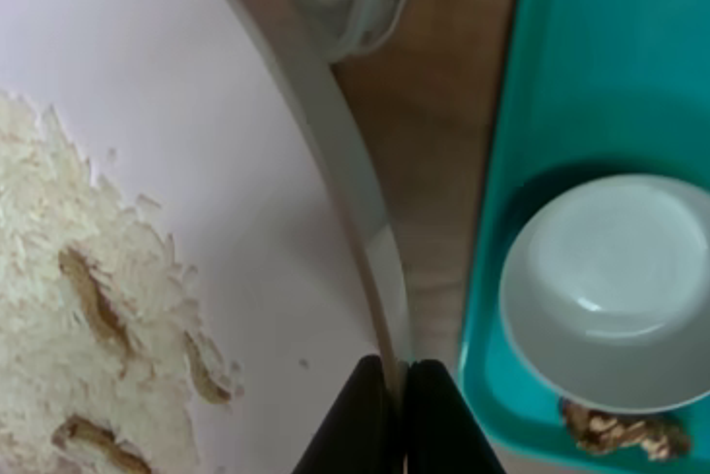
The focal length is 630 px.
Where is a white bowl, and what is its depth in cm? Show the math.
Position in the image: (639, 290)
Opposite edges: (636, 175), (636, 412)
Apparent span = 412 − 175 = 237 px
True span ≈ 11.5 cm
Depth = focal length × true span / apparent span = 630 × 11.5 / 237 = 30.6 cm
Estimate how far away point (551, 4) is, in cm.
30.8
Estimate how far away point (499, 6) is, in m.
0.32
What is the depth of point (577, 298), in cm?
33.9
